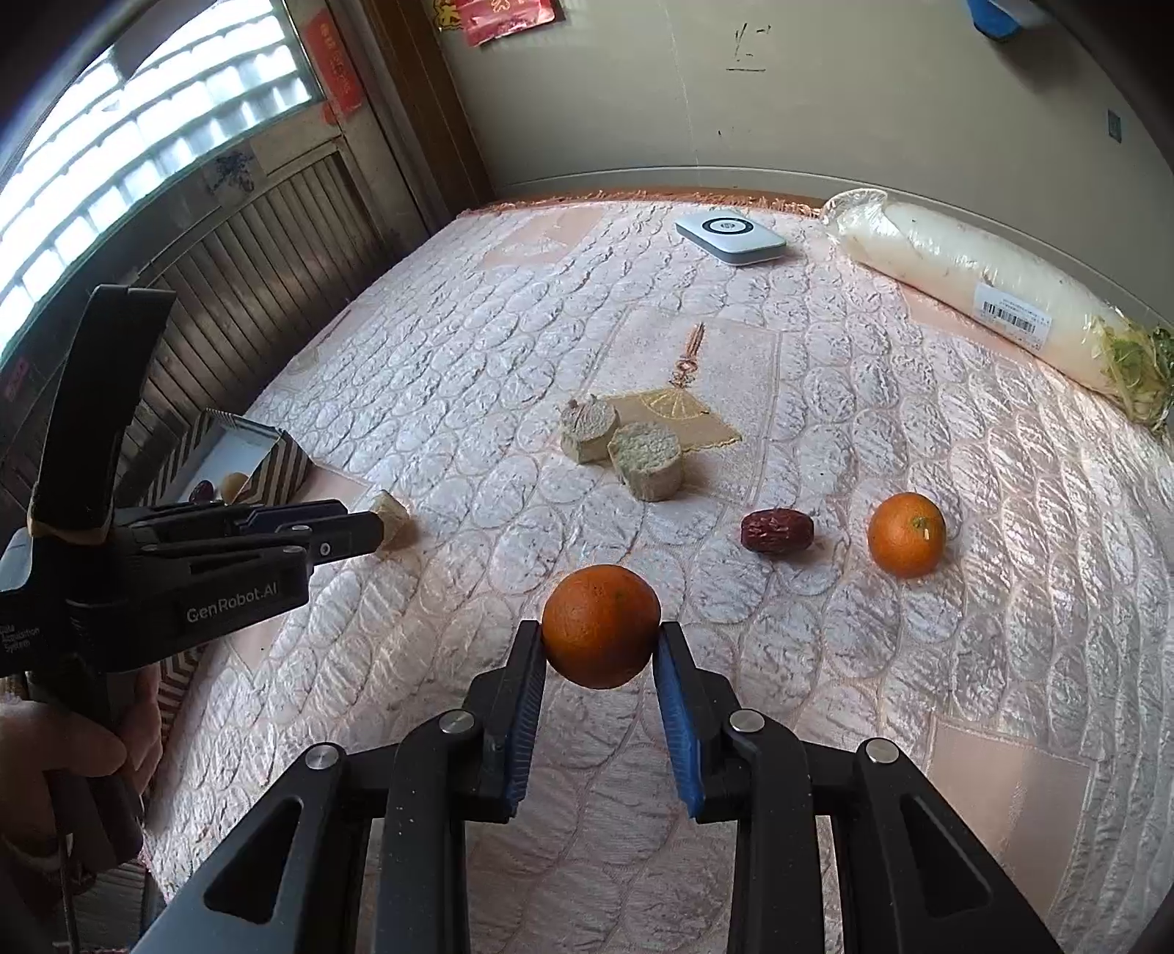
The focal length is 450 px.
(1) Where should a robot be, left or right of the red date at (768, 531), to push it away from the side edge of the picture it's nearest?
Solution: Right.
(2) To bring the camera into contact with one of the red date or the orange at (601, 617), which needs more travel?
Solution: The red date.
(3) Drag the red date horizontally toward the nearest side edge of the frame. Which of its sides is at the back, right or left?
Solution: Left.
(4) For the red date and the orange at (601, 617) to be equally far from the camera by moving only the red date, should the red date go away from the camera or toward the camera?
Solution: Toward the camera.
